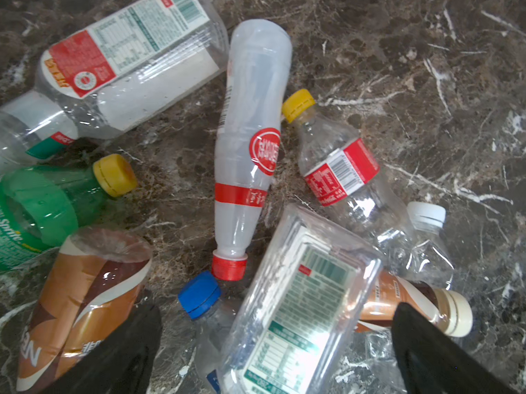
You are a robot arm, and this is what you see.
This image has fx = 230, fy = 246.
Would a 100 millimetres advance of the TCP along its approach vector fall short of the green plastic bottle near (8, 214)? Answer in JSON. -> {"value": false}
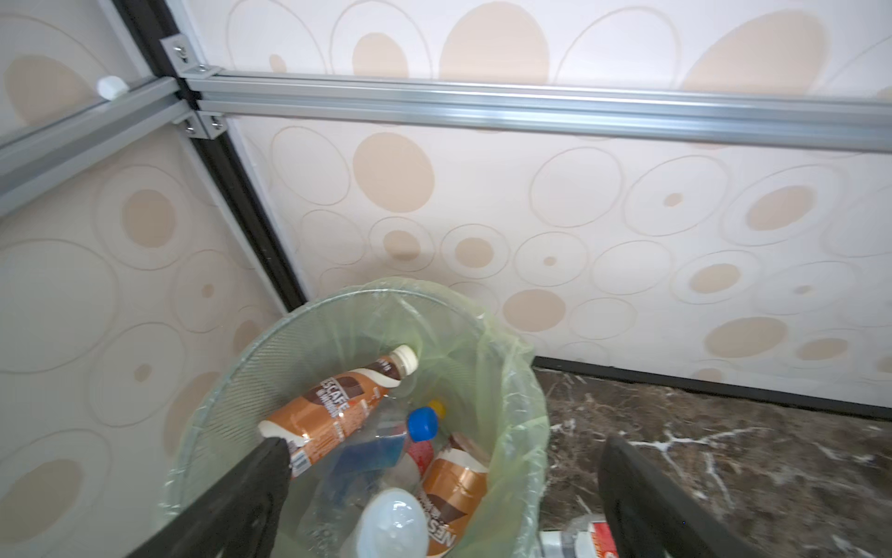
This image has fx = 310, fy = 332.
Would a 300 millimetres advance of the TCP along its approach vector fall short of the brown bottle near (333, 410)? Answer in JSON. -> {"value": false}
